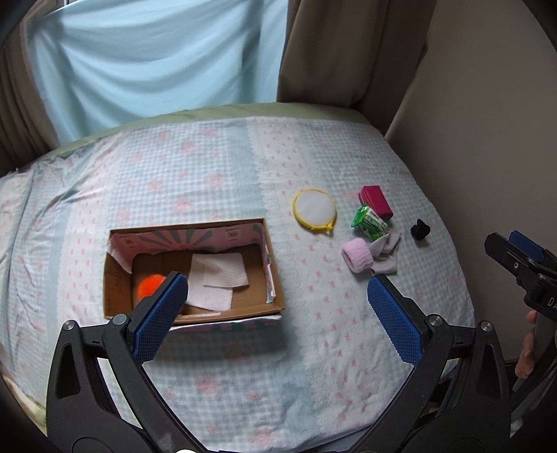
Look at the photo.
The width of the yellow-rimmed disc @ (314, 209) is 0.11 meters.
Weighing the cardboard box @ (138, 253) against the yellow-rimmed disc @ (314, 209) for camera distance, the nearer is the cardboard box.
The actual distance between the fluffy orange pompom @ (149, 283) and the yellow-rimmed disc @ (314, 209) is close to 0.40 meters.
